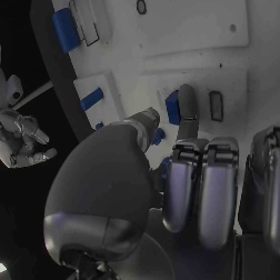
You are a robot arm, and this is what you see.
Please report the distance between the lens and the small blue peg @ (173, 107). (Unit: mm) Just the number.
Answer: 135
Out of the spot at pixel (220, 113) and the spot at pixel (54, 111), which is closer in?
Answer: spot at pixel (220, 113)
What distance separates the spot at pixel (139, 70) from the camera? (Unit: mm) Just the number.
Answer: 178
